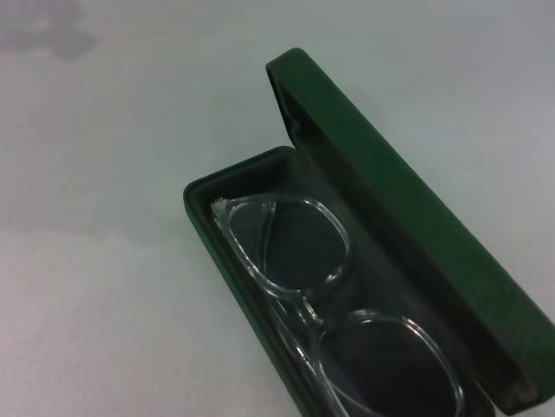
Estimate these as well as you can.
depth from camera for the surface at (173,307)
About 240 mm.

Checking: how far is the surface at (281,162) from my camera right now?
About 269 mm.

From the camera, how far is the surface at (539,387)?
About 157 mm.

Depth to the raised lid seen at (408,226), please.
About 182 mm.

